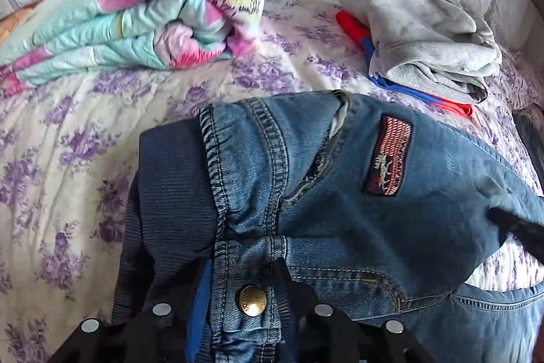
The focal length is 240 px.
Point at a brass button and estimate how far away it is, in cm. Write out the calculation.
Location: (253, 300)
Edges: (245, 314), (259, 287)
Apparent size = √((259 − 245)² + (314 − 287)²) = 30 px
Real size ≈ 1.4 cm
Depth = focal length × real size / apparent size = 240 × 1.4 / 30 = 11.2 cm
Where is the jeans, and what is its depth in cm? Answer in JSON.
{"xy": [320, 193], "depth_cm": 13.1}
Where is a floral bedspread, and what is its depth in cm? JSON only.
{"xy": [48, 184], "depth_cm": 15.5}
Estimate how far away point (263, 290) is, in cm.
10.7
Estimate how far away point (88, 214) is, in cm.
14.8
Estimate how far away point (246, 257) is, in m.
0.112
